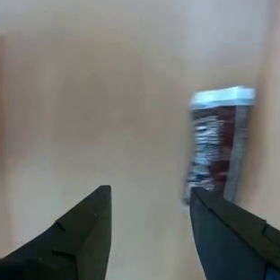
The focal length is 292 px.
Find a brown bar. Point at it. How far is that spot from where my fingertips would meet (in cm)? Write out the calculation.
Where the fingertips would meet: at (152, 199), depth ≈ 11.0 cm
Brown bar: at (215, 144), depth ≈ 15.3 cm
Ahead = object depth - fingertip depth = 15.3 - 11.0 = 4.3 cm
Right of the fingertips ≈ 3.7 cm
Down from the fingertips ≈ -2.1 cm
Distance = √(ahead² + right² + down²) = √(4.3² + 3.7² + (-2.1)²) = 6.0 cm
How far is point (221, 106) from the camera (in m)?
0.151
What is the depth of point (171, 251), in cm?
18.9
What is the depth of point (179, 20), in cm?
14.8
